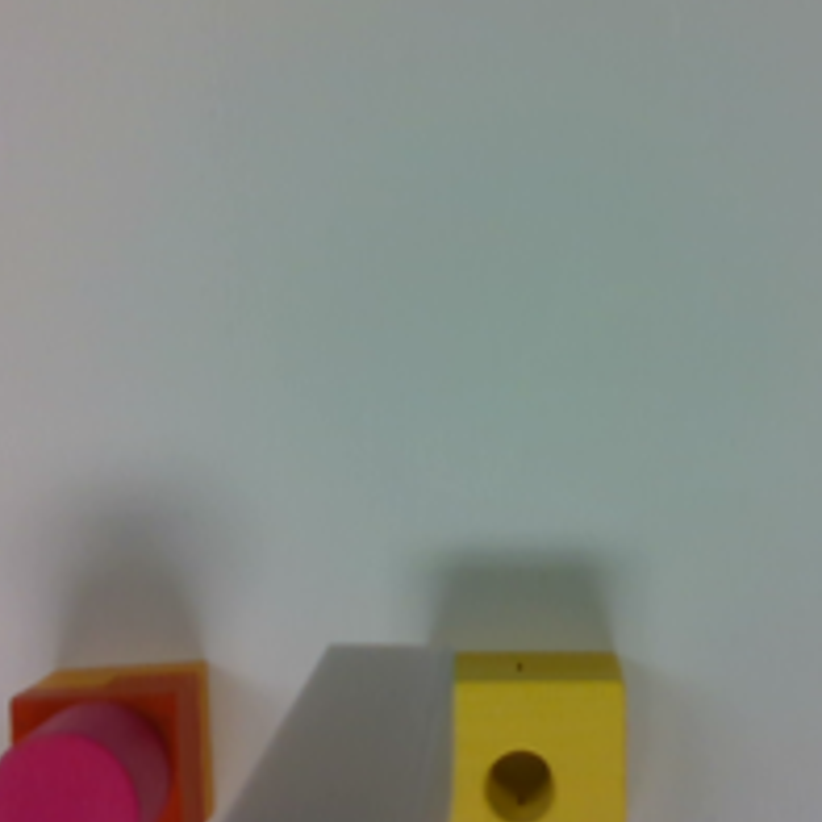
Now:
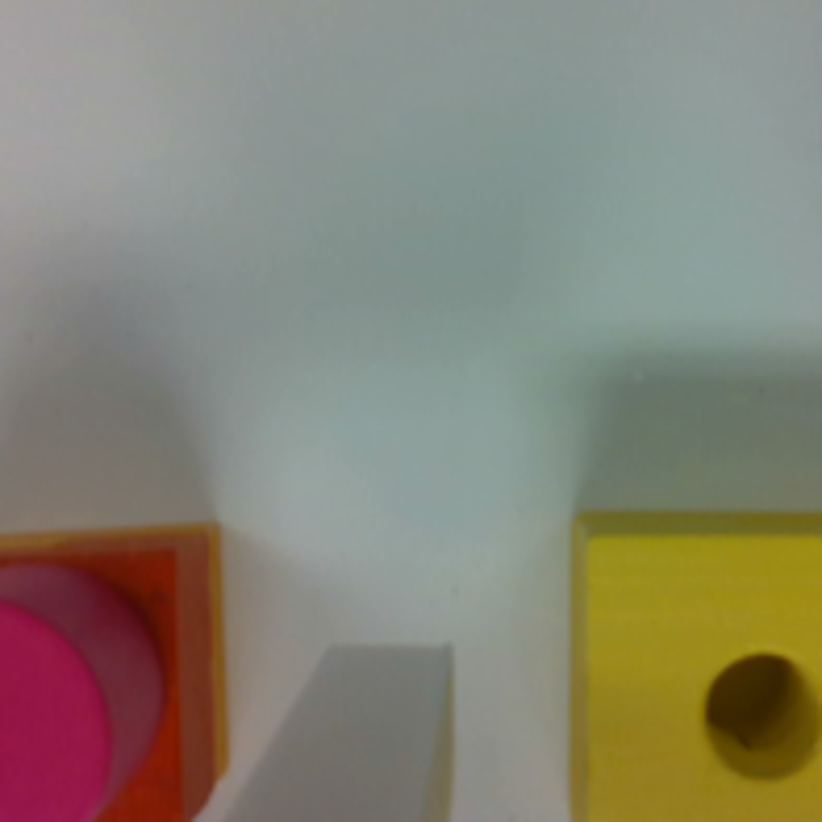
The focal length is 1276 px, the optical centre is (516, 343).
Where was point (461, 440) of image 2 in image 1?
[355, 608]
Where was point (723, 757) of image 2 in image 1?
[497, 811]
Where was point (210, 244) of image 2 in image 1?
[198, 488]
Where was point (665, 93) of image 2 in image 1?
[479, 391]
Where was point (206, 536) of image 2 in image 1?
[196, 674]
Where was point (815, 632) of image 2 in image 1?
[550, 738]
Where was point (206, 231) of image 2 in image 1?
[195, 480]
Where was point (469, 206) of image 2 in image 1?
[358, 462]
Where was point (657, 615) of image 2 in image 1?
[457, 729]
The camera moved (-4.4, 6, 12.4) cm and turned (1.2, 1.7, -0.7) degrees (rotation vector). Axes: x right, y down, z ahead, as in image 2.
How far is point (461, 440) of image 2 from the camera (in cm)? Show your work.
Match in image 1: (355, 608)
Lens distortion: small
With the camera's turn undone = (355, 608) rotated by (-1.2, -1.7, 0.7) degrees = (312, 635)
Disparity in y = 635 - 440 = 195 px
Pixels from centre = 635 - 343 = 292 px
Depth = (focal length * move down - pixels from centre * move ahead) / disparity = (1276 * 6 - 292 * 12.4) / 195 = (7656 - 3620.8) / 195 = 4035.2 / 195 = 20.7 cm
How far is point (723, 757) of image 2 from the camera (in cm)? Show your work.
Match in image 1: (497, 811)
Lens distortion: small
With the camera's turn undone = (497, 811) rotated by (-1.2, -1.7, 0.7) degrees = (453, 842)
Disparity in x = 453 - 723 = -270 px
Pixels from centre = 453 - 516 = -63 px
Depth = (focal length * move right - pixels from centre * move ahead) / disparity = (1276 * (-4.4) - (-63) * 12.4) / (-270) = (-5614.4 - (-781.2)) / (-270) = -4833.2 / (-270) = 17.9 cm
